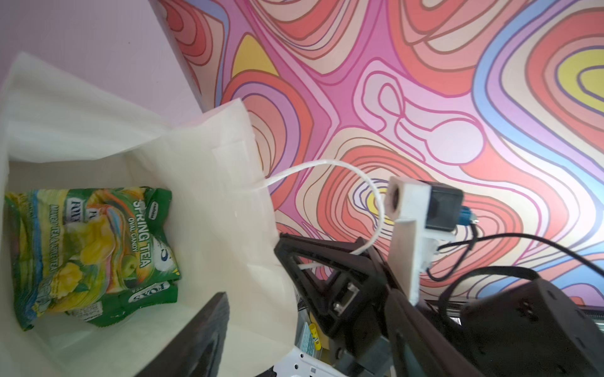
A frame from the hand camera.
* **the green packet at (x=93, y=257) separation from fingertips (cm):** 25.8
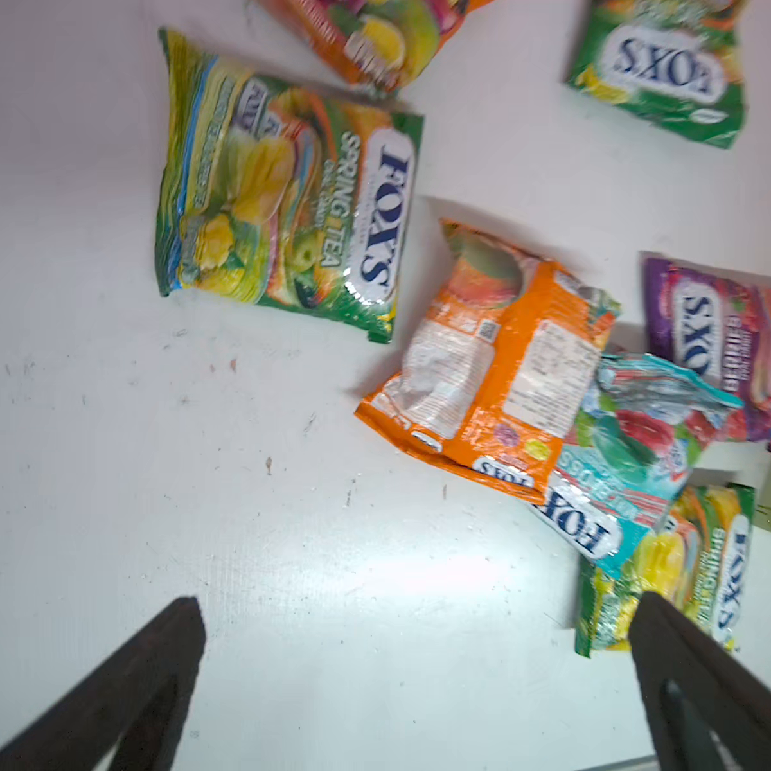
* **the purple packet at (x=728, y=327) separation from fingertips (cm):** 34.8
